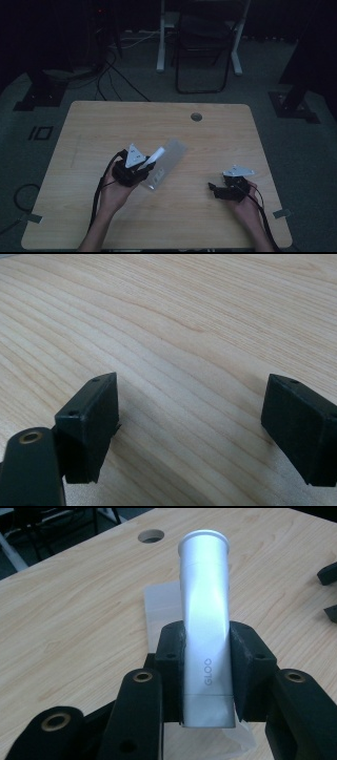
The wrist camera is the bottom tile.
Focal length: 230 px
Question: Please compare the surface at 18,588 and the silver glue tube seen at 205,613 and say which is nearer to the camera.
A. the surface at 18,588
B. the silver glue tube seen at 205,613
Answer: B. the silver glue tube seen at 205,613

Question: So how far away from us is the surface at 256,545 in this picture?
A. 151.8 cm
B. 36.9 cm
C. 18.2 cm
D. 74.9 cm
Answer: B. 36.9 cm

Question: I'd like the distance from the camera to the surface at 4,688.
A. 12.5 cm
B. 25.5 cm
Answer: B. 25.5 cm

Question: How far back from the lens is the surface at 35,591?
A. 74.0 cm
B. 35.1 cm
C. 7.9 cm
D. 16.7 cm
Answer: B. 35.1 cm

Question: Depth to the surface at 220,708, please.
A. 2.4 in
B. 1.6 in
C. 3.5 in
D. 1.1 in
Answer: C. 3.5 in

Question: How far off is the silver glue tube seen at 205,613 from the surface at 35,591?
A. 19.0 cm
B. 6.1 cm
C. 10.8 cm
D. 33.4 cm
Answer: D. 33.4 cm

